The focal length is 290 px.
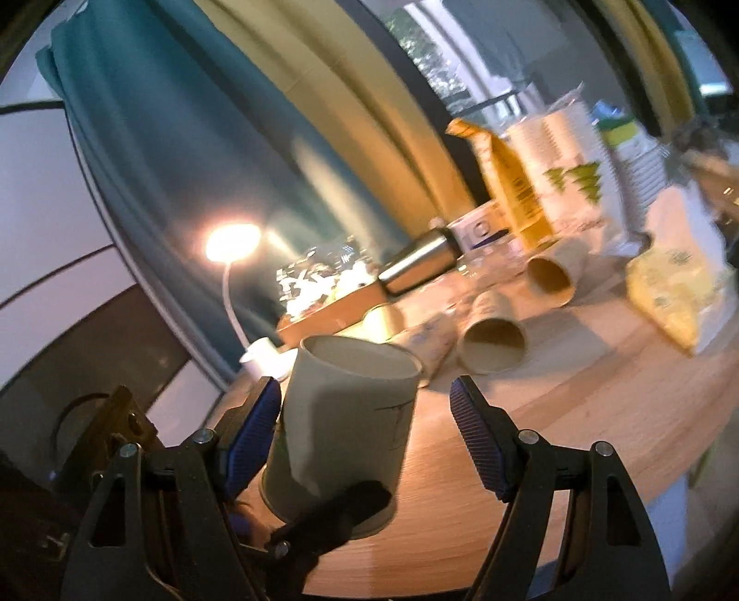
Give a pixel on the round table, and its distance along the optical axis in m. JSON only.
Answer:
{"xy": [600, 397], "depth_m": 0.171}

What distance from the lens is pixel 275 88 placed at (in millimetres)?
418

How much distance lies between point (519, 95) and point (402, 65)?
1.48 meters

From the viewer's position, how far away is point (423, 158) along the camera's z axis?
1.658 feet

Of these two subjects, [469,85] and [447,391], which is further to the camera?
[469,85]

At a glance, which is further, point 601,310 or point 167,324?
point 167,324

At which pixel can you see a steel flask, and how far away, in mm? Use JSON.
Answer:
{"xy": [415, 268], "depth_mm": 558}

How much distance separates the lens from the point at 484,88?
52.20 inches

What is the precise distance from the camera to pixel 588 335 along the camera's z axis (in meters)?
0.23

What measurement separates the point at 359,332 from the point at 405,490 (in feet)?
1.20

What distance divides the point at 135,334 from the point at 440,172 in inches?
29.81

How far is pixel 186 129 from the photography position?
0.49 meters

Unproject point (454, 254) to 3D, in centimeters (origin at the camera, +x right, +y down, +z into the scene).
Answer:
(17.6, -9.7, 53.7)

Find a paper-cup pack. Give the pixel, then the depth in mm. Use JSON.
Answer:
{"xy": [573, 175], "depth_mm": 269}

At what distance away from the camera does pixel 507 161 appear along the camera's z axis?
38.4 cm

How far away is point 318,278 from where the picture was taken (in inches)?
24.87

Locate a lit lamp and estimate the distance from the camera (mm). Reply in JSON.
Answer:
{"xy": [230, 241], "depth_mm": 494}

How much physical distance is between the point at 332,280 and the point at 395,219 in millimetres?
190

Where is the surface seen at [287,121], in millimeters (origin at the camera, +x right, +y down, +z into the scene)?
(-148, -348, 451)

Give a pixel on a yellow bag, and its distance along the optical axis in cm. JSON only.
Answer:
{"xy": [508, 180], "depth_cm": 40.1}

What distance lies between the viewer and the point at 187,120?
47.7 centimetres

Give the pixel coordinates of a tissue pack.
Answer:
[669,296]

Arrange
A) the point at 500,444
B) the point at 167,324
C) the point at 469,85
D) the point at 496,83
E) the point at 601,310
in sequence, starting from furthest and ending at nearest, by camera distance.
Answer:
1. the point at 469,85
2. the point at 496,83
3. the point at 167,324
4. the point at 601,310
5. the point at 500,444
